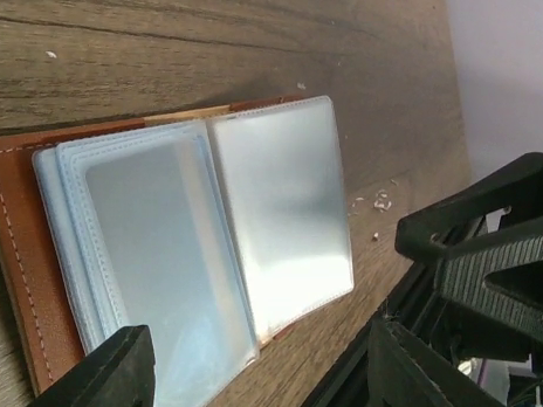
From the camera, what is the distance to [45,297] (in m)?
0.117

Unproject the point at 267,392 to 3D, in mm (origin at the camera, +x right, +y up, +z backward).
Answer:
(-2, -84, -208)

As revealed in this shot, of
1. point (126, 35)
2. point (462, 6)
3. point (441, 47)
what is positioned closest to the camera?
point (126, 35)

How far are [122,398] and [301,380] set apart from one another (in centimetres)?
17.2

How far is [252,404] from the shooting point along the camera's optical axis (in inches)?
7.79

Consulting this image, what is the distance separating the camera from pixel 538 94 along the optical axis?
644 mm

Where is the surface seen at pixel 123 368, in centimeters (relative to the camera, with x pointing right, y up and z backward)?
(-2.4, -2.7, -7.6)

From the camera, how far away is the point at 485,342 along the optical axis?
0.432 meters

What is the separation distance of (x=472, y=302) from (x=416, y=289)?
0.816ft

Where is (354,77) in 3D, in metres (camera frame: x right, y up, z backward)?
(0.059, 0.090, -0.324)

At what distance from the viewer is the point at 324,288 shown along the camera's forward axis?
218 mm

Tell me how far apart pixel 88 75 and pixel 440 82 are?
1.662ft

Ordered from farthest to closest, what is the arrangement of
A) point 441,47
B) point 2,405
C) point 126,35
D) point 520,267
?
point 441,47
point 520,267
point 126,35
point 2,405

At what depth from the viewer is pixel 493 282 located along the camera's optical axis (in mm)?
162

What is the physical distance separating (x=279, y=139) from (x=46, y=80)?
0.096m

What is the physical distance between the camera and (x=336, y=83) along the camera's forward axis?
0.298 meters

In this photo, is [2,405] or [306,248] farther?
[306,248]

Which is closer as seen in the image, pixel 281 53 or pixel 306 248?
pixel 306 248

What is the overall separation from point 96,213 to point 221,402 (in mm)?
97

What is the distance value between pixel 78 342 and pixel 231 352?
62 mm

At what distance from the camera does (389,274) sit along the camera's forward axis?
352 mm

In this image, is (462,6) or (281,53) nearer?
(281,53)

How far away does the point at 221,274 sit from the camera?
171mm
